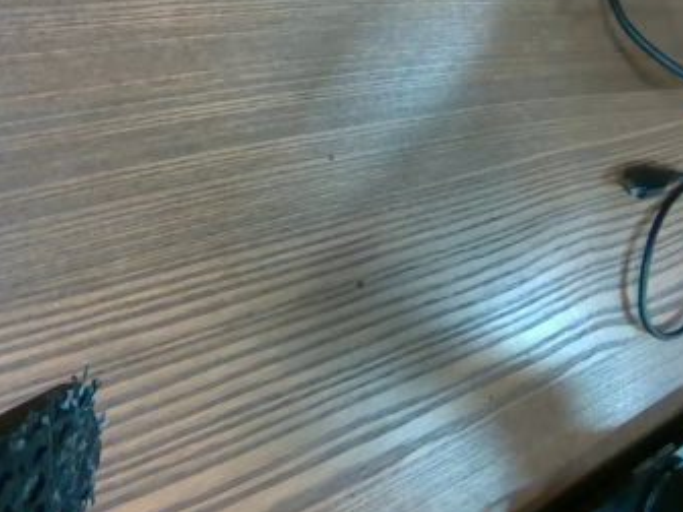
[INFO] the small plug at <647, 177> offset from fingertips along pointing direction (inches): 13
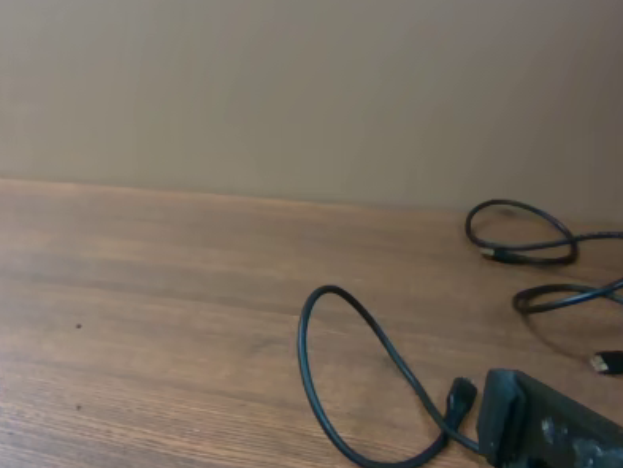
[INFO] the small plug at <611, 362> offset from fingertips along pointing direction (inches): 8
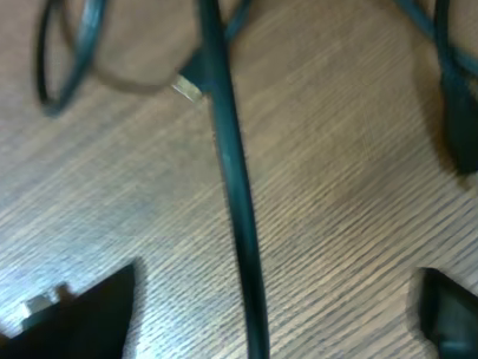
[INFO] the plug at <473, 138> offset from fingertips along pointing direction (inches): 3
